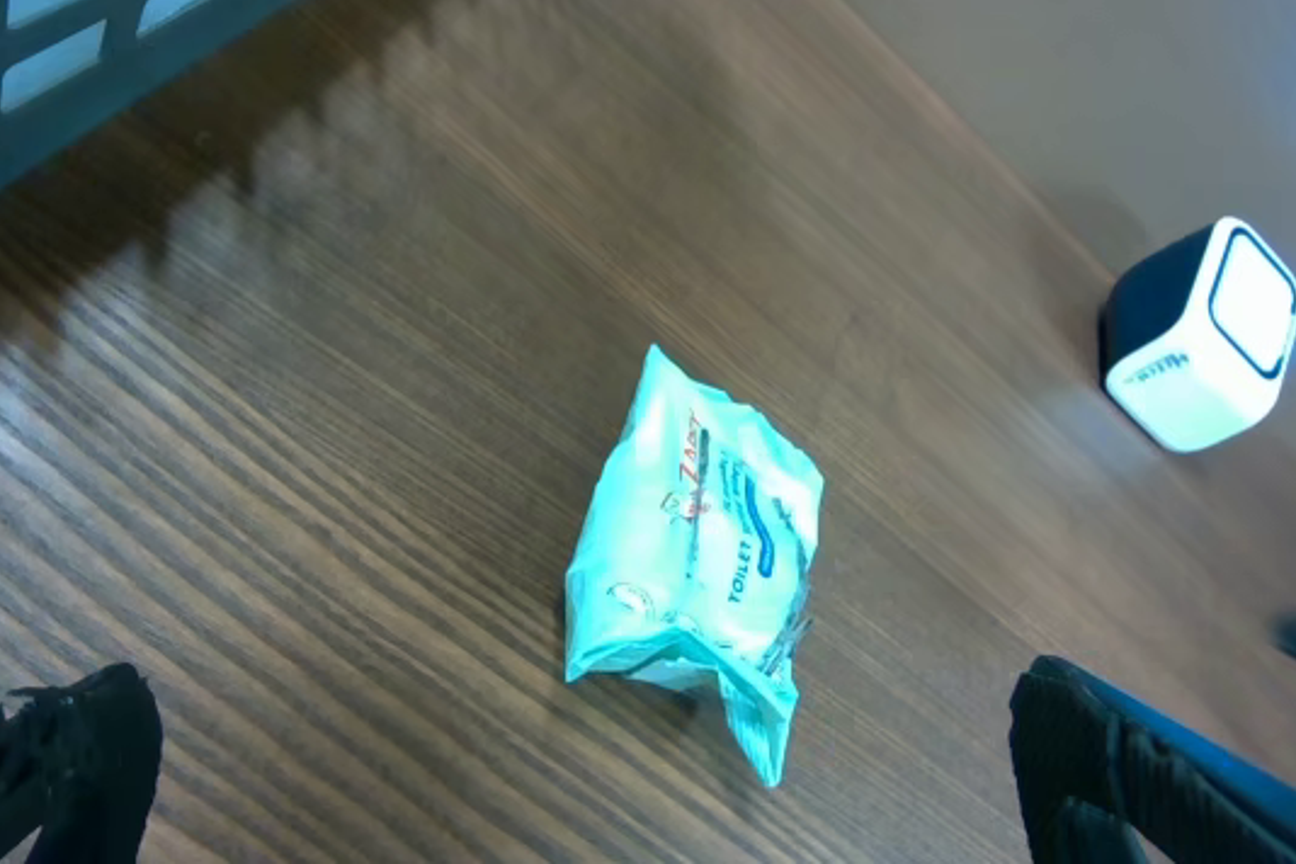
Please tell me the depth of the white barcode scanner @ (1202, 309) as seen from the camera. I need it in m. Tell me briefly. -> Looks like 0.459 meters.
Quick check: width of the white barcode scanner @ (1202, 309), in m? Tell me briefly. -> 0.134 meters
